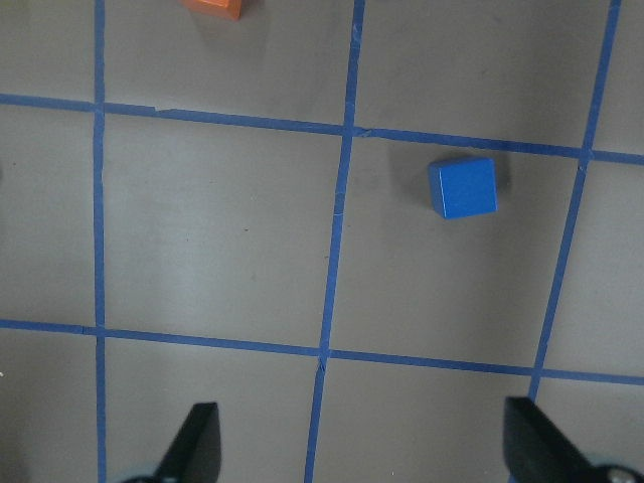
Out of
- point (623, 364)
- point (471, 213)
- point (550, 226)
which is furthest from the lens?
point (623, 364)

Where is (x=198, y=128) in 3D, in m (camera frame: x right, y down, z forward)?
(-0.128, -0.109, 0.461)

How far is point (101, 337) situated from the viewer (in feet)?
1.68

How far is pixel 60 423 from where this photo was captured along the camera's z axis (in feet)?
1.76

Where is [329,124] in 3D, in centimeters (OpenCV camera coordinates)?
(0.1, -11.3, 46.0)

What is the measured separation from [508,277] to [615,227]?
0.12 metres

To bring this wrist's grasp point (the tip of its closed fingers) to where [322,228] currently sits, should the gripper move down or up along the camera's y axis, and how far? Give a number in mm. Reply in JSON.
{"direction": "up", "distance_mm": 70}

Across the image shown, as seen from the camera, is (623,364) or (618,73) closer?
(618,73)

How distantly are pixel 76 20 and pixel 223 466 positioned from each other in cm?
50.2

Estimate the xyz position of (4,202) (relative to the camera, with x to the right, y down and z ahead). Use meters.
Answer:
(-0.335, -0.037, 0.479)

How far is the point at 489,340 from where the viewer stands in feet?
1.67

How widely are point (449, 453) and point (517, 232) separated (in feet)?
0.88

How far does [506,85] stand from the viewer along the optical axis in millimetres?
451

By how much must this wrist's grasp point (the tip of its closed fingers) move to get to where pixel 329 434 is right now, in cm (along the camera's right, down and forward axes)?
(-0.9, 16.6, 37.7)

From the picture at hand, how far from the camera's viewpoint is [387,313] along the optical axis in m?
0.50

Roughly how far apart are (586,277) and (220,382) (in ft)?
1.36

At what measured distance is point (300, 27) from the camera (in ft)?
1.44

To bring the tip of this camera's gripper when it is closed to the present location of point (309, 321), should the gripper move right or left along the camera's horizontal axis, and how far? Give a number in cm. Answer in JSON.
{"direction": "left", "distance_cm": 3.1}

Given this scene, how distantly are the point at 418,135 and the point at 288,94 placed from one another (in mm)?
134

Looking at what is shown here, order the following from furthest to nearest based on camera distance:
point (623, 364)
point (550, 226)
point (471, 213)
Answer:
1. point (623, 364)
2. point (550, 226)
3. point (471, 213)

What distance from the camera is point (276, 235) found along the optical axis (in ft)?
1.59

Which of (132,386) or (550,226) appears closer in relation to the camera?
(550,226)

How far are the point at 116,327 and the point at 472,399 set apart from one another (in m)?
0.41

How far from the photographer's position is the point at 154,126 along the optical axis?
1.511 ft

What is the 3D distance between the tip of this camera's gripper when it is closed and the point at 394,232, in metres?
0.34

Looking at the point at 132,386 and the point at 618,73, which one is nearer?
the point at 618,73

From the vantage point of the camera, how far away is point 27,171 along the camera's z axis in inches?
18.55
